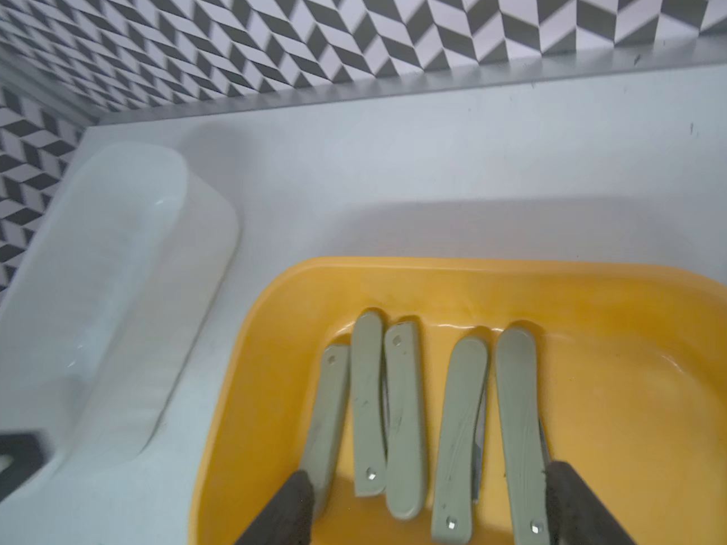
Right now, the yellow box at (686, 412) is 6 in from the gripper tips.
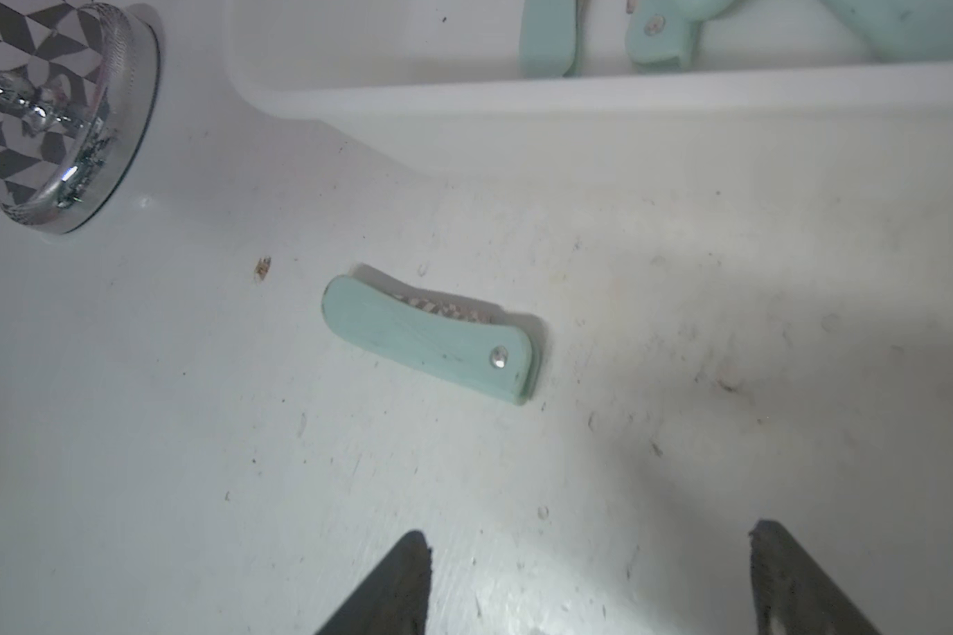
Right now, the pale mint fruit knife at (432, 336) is 3 in from the gripper tips.
